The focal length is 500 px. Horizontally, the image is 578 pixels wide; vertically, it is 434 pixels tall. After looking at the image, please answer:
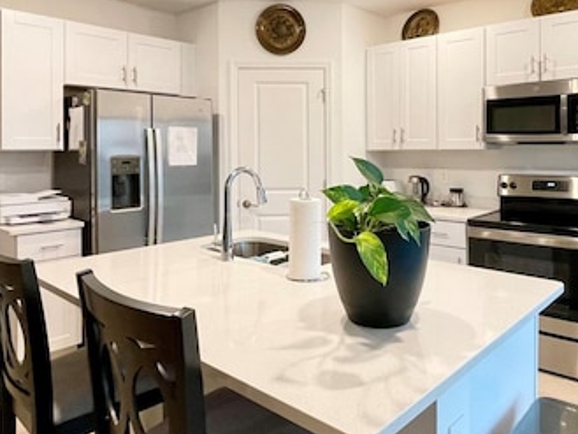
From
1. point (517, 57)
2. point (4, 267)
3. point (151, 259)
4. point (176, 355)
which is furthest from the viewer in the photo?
point (517, 57)

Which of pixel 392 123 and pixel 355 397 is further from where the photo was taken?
pixel 392 123

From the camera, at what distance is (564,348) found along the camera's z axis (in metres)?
2.85

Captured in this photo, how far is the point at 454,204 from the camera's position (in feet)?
12.7

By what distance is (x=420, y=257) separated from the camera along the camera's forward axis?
1262mm

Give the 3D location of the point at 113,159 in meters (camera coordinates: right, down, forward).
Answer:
(-1.16, -0.40, 3.47)

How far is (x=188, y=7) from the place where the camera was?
4173 millimetres

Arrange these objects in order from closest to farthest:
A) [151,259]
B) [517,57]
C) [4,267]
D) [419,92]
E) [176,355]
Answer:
[176,355]
[4,267]
[151,259]
[517,57]
[419,92]

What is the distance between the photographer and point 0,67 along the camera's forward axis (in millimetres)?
3252

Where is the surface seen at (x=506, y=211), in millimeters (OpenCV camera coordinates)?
(1582, -43, 3484)

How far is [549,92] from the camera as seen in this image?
9.91ft

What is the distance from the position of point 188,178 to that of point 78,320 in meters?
1.20

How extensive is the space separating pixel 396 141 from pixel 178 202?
1.76 meters

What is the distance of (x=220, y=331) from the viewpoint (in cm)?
133

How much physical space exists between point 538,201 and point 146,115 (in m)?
2.83

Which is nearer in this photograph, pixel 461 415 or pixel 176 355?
pixel 176 355

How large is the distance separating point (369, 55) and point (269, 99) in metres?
0.92

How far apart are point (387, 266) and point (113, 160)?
271cm

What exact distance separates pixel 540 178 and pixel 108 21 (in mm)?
3480

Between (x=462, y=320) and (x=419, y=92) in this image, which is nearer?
(x=462, y=320)

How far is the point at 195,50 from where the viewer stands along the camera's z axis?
13.7 ft

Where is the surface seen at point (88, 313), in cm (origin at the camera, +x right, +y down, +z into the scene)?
(-44, 21, 120)

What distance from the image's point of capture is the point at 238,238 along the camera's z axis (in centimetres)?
249
